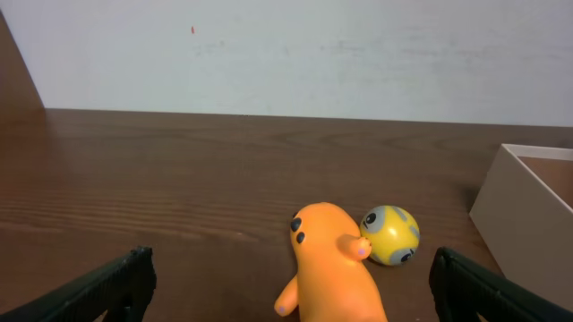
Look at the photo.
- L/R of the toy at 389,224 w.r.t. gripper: right
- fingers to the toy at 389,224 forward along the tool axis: 0.155 m
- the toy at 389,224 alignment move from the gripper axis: right: 0.098 m, down: 0.106 m
